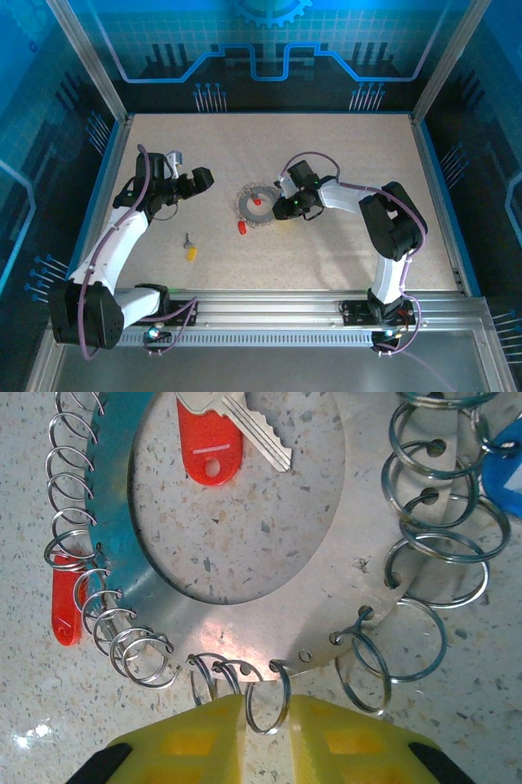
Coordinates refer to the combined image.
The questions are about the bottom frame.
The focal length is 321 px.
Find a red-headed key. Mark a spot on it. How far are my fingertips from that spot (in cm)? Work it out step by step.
Where the fingertips would meet: pixel (267, 710), depth ≈ 9.3 cm
Red-headed key: pixel (211, 443), depth ≈ 10.7 cm
Forward = object depth - fingertip depth = 10.7 - 9.3 = 1.4 cm
Right of the fingertips ≈ -1.9 cm
Down from the fingertips ≈ -8.4 cm
Straight-line distance = √(forward² + right² + down²) = √(1.4² + (-1.9)² + (-8.4)²) = 8.7 cm
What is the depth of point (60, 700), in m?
0.170
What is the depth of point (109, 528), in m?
0.136
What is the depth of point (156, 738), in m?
0.066
